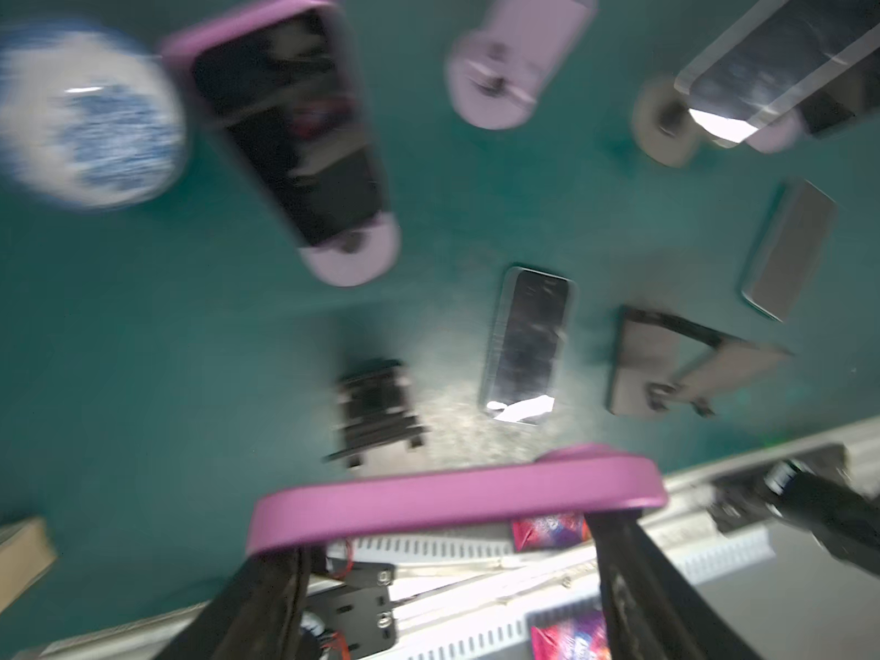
Q1. If y counts upward from the bottom of the image, does max(y of the purple-cased phone seen at (x=262, y=62), y of the grey phone seen at (x=783, y=264)) equal the y of the purple-cased phone seen at (x=262, y=62)?
A1. Yes.

Q2. Starting at the purple-cased phone seen at (x=262, y=62) and applying the offset to the grey phone seen at (x=783, y=264) twice, on which side of the grey phone seen at (x=783, y=264) do you land, left or right?
A2. Right.

Q3. Turned a quarter turn counterclockwise, would the purple-cased phone seen at (x=262, y=62) sit above the grey phone seen at (x=783, y=264) in the picture?
A3. No.

Q4. After a quarter turn to the left, which edge would the blue-and-white porcelain bowl seen at (x=75, y=108) be closer to, the bottom or top?
A4. Bottom.

